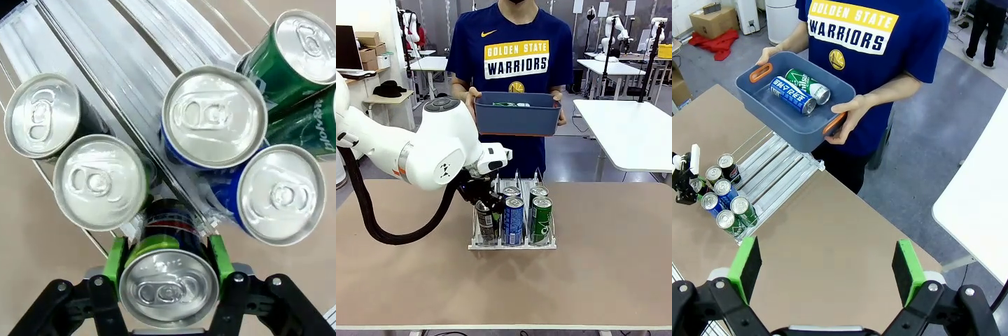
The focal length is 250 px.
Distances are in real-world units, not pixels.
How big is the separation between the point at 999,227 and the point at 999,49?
3.609m

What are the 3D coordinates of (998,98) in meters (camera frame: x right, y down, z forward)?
(1.855, -0.815, 2.457)

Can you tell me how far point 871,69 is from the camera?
66.6 centimetres

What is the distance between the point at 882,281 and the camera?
686mm

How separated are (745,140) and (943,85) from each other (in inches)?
89.00

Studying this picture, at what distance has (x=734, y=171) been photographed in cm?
74.3

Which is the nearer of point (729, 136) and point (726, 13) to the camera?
point (729, 136)

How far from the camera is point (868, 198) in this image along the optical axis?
1778 mm

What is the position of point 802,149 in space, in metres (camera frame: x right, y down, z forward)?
(-0.092, -0.045, 0.605)

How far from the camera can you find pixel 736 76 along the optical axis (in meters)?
2.274

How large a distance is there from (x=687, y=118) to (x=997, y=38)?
3.060m

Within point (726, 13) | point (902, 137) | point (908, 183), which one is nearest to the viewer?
point (908, 183)

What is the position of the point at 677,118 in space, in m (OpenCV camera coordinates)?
(-0.709, -0.227, 0.931)

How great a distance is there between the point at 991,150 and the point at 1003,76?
8.571ft

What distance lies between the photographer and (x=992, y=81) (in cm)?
261.2

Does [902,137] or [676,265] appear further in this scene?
[902,137]

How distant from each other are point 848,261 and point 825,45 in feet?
2.108

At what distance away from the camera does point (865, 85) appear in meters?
0.720

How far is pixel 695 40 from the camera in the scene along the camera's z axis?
101.31 inches

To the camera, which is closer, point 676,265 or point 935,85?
point 676,265

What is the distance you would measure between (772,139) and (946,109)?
192.9 cm

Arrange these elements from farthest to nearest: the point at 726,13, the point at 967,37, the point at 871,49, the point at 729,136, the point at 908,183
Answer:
the point at 967,37
the point at 726,13
the point at 908,183
the point at 729,136
the point at 871,49

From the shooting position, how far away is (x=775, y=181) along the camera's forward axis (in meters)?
0.817
